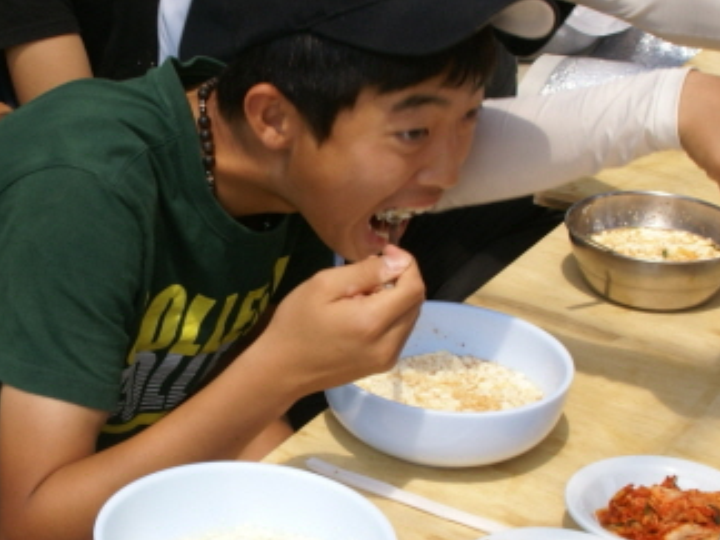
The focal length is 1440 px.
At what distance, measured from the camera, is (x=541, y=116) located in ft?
7.58

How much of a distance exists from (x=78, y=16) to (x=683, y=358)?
1.65 m

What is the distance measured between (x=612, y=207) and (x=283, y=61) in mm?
824

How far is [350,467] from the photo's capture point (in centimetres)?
177

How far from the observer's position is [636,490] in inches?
68.9

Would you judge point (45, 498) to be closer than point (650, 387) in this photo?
Yes

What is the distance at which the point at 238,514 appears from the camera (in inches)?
63.4

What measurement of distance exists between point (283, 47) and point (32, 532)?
2.24ft

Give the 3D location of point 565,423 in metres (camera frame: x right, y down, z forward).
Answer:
(0.27, 0.20, 1.94)

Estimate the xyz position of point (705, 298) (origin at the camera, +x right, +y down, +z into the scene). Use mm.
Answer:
(514, 45, 2263)

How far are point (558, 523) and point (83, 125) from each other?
774mm

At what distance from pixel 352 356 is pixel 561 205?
3.52 ft

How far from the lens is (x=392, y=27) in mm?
1778

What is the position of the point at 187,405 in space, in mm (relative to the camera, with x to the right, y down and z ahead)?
(-207, 163, 1713)

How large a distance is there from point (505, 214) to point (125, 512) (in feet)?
5.96

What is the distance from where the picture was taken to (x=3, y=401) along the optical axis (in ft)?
5.66

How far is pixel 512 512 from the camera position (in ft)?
5.66

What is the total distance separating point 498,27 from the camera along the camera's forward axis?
193 cm

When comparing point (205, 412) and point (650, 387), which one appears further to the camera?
point (650, 387)

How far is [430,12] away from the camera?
179 centimetres
